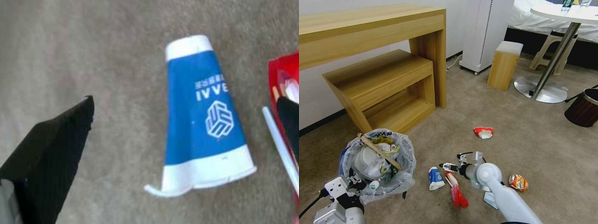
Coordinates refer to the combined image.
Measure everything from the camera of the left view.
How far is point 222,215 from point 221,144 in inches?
2.28

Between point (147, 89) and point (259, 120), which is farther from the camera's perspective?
point (147, 89)

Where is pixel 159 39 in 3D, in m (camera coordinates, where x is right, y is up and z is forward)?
(0.013, 0.065, 0.263)

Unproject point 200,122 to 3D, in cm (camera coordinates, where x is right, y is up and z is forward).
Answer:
(4.6, -0.7, 19.7)

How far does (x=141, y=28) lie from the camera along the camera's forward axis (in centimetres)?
28.4

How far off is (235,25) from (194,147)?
0.305 ft

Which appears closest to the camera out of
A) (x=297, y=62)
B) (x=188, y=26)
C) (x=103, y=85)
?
(x=297, y=62)

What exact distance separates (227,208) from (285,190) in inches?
2.13

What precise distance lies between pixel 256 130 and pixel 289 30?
0.067 meters

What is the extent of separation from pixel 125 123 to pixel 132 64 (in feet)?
0.198

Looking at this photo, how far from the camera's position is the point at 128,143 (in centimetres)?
30.3

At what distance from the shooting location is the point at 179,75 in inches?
8.03

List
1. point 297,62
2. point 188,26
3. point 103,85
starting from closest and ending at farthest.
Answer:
point 297,62 < point 188,26 < point 103,85

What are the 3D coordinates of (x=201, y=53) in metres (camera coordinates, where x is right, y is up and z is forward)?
(0.049, 0.041, 0.204)

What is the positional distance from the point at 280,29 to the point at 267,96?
0.140 ft

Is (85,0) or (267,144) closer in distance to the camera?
(267,144)

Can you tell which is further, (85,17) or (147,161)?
(85,17)

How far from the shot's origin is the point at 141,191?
0.286 meters

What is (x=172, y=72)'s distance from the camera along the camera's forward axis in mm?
206

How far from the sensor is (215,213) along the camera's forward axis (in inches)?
8.55

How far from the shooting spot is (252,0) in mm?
190

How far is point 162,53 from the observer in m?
0.261

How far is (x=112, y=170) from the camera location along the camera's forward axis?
32.6cm
